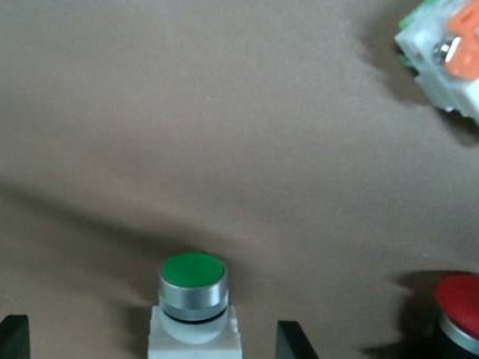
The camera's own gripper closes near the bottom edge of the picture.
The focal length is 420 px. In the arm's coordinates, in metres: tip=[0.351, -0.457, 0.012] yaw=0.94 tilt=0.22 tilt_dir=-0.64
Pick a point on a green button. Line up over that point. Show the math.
Green button: pixel (194, 338)
Going straight down, the gripper lands at: (153, 344)
Error right in the image ≈ 0.015 m
Error up in the image ≈ 0.006 m
Image right, in the arm's axes = (cos(yaw), sin(yaw)) = (cos(0.94), sin(0.94)) = (0.590, 0.808)
Image up, in the arm's axes = (-sin(yaw), cos(yaw)) = (-0.808, 0.590)
Move = error right * image right + error up * image up = 0.015 * (0.590, 0.808) + 0.006 * (-0.808, 0.590) = (0.004, 0.016) m
Target = tip + move = (0.351, -0.457) + (0.004, 0.016) = (0.355, -0.441) m
Distance to move = sqrt(0.004^2 + 0.016^2) = 0.016 m
Lined up before moving (within 0.02 m)? 0.016 < 0.02, so yes
